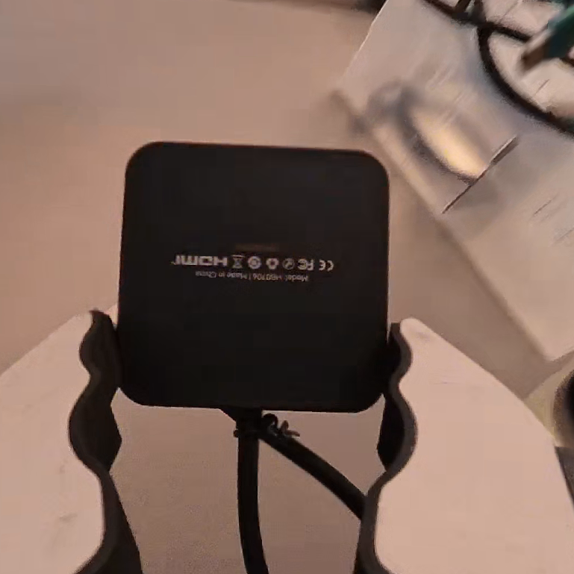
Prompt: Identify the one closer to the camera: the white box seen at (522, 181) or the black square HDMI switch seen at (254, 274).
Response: black square HDMI switch

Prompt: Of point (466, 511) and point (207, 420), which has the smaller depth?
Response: point (466, 511)

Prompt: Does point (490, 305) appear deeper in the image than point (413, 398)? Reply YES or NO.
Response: YES

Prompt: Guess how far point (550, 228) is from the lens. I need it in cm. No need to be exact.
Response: 41

